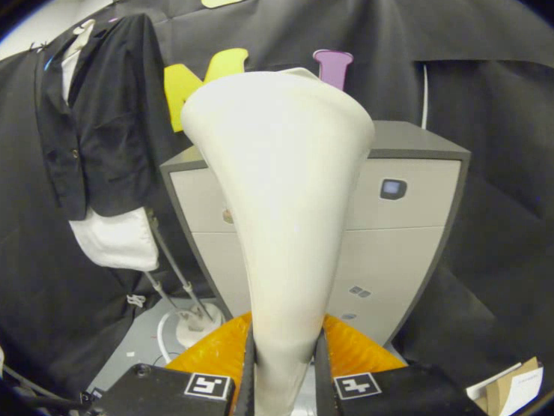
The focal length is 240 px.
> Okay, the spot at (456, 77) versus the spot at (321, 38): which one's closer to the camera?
spot at (456, 77)
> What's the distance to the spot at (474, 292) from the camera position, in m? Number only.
0.551
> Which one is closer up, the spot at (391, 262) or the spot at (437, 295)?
spot at (391, 262)
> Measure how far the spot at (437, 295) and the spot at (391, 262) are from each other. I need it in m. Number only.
0.575
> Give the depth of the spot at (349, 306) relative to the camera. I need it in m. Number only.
0.475
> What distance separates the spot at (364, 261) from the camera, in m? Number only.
0.407
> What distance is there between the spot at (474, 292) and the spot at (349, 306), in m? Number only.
0.509
